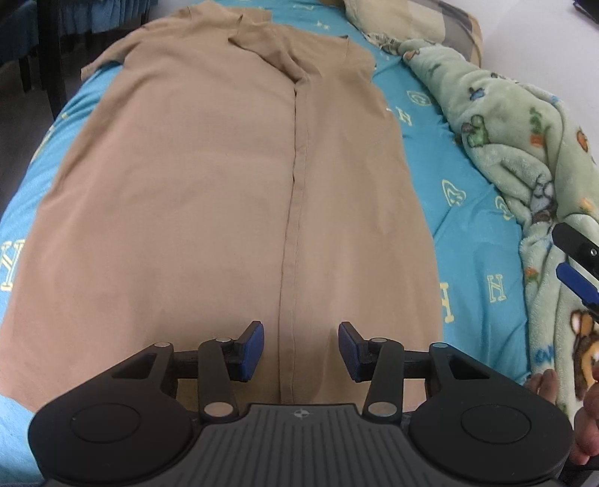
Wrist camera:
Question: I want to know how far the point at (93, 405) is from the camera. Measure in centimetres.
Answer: The point at (93, 405) sits about 4.9 centimetres away.

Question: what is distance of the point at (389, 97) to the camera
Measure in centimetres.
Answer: The point at (389, 97) sits about 43.7 centimetres away.

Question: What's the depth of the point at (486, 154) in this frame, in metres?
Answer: Around 0.446 metres.

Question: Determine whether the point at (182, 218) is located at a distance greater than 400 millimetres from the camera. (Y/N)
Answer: N

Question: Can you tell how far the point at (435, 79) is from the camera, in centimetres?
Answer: Roughly 51.5 centimetres from the viewpoint.

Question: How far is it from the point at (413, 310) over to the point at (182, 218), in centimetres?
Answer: Roughly 19.8 centimetres.

